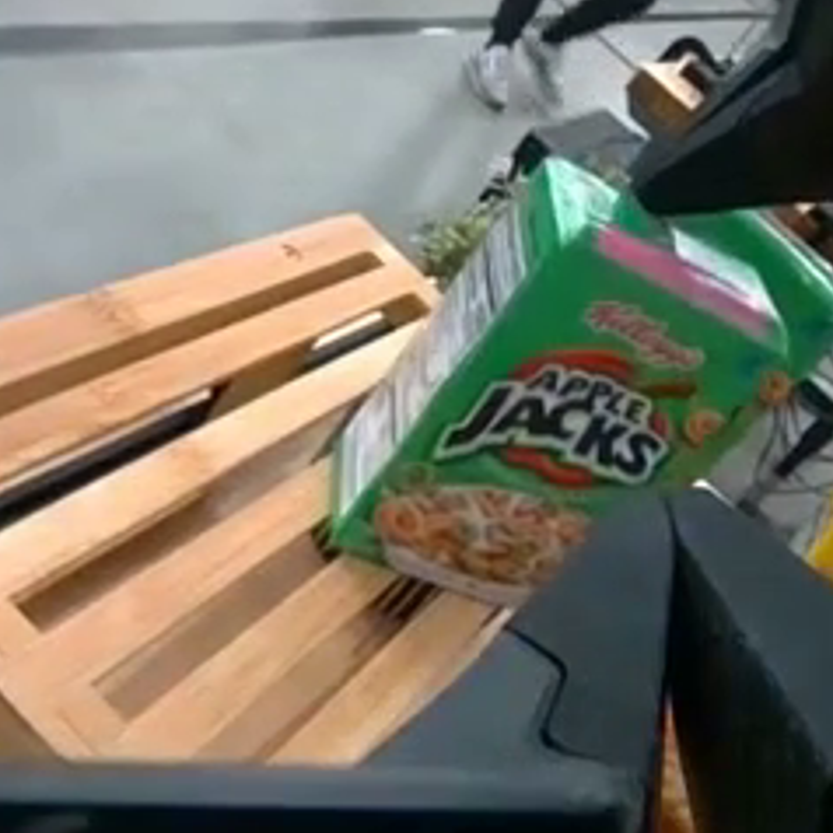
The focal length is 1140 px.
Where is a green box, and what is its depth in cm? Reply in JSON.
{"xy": [628, 215], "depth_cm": 29.8}
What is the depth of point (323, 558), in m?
0.322
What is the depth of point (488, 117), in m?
3.430
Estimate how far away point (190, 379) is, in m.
0.334
